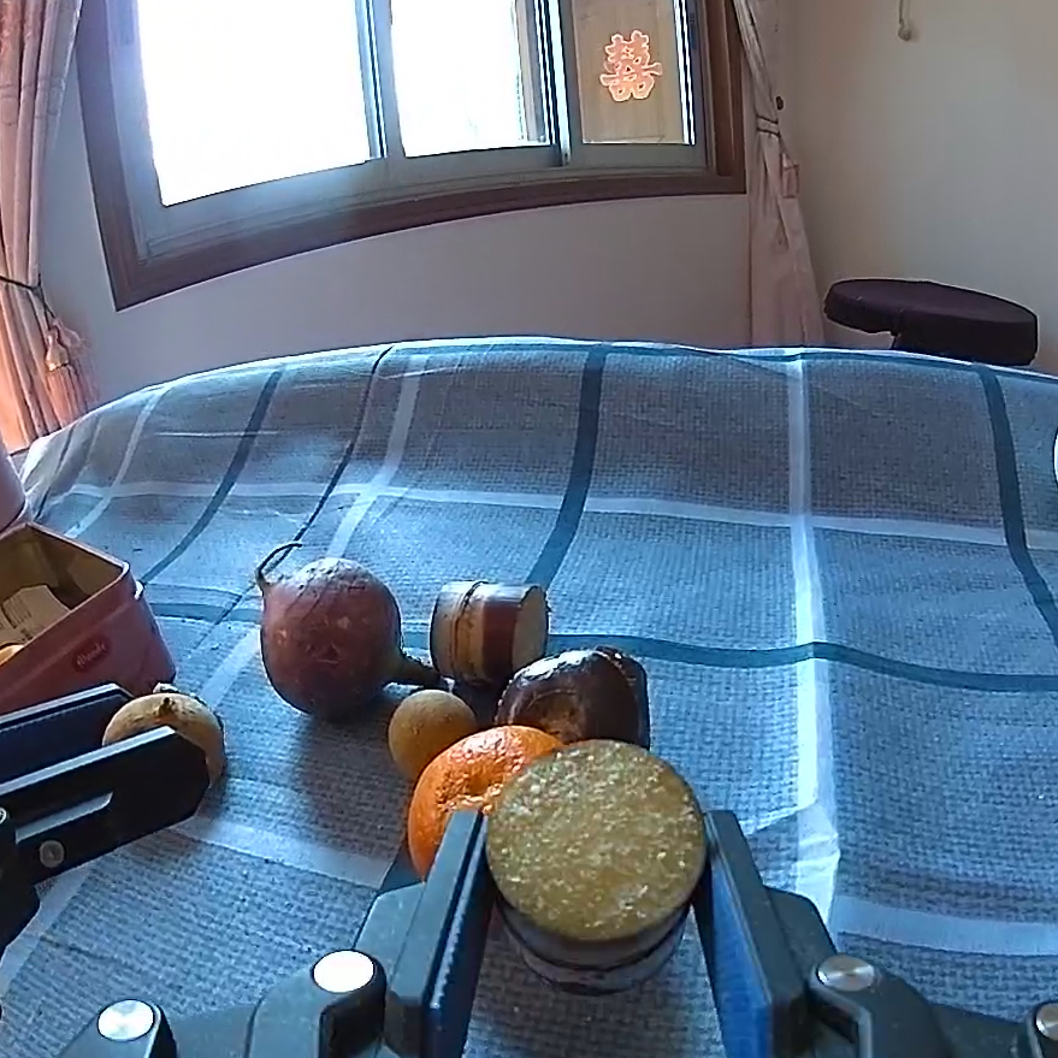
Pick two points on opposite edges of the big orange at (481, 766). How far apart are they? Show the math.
True size ≈ 3.8 cm
Edges: (407, 838), (525, 726)
Size in pixels = √((525 - 407)² + (838 - 726)²) = 163 px
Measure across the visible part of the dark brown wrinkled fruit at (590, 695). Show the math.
True size ≈ 3.9 cm
Edges: (504, 691), (645, 698)
Size in pixels = √((645 - 504)² + (698 - 691)²) = 141 px
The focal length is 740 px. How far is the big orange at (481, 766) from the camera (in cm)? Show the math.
Distance = focal length · true size / size in pixels = 740 · 3.8 / 163 = 17.3 cm
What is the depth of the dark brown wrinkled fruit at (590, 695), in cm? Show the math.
Distance = focal length · true size / size in pixels = 740 · 3.9 / 141 = 20.5 cm
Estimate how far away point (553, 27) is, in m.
1.344
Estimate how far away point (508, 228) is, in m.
1.460
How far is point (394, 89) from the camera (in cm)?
116.0
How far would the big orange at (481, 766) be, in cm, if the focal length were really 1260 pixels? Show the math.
Distance = focal length · true size / size in pixels = 1260 · 3.8 / 163 = 29.4 cm
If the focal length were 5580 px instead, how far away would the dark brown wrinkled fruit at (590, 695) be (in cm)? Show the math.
Distance = focal length · true size / size in pixels = 5580 · 3.9 / 141 = 154.3 cm
